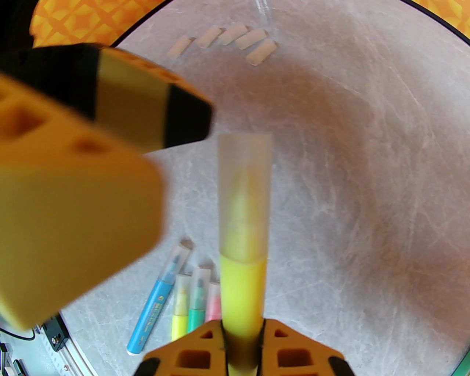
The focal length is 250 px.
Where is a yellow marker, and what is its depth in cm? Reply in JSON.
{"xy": [243, 154], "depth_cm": 6.0}
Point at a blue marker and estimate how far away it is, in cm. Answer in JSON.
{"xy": [177, 259], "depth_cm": 20.9}
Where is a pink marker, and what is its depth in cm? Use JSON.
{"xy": [213, 310], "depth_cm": 18.3}
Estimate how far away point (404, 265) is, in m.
0.154
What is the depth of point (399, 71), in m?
0.188
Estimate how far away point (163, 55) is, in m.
0.292
